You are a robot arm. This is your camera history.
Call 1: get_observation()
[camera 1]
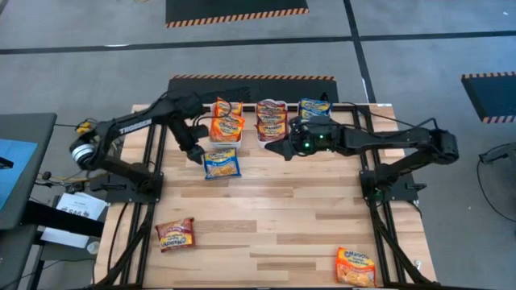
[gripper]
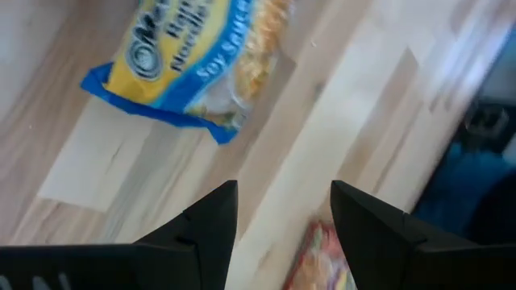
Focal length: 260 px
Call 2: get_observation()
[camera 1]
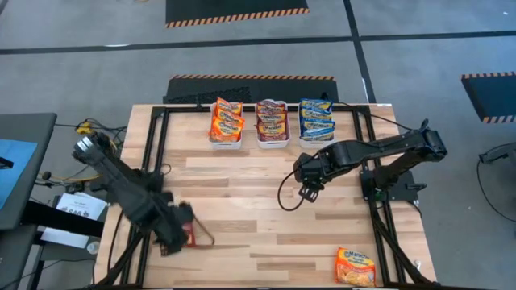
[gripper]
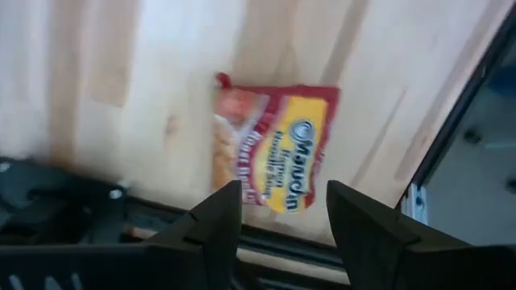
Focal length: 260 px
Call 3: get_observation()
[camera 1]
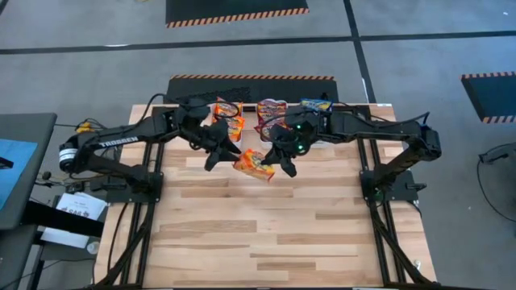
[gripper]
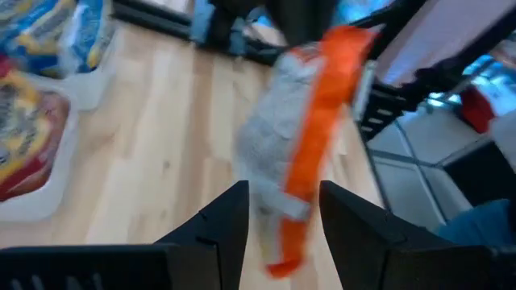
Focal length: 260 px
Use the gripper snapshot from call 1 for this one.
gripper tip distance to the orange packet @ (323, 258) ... 250 mm
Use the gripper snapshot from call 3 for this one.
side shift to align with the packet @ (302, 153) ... right by 7 mm
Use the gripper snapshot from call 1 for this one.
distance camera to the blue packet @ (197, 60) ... 155 mm
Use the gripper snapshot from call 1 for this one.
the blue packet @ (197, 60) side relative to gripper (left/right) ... left
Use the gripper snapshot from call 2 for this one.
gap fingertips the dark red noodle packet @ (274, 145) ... 125 mm
